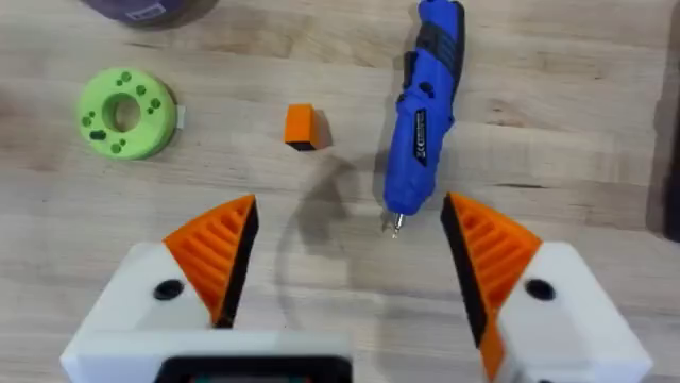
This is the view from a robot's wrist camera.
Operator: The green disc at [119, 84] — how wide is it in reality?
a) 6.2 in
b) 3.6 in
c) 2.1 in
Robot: b) 3.6 in
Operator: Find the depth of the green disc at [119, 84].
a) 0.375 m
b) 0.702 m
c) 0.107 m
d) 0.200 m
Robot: a) 0.375 m
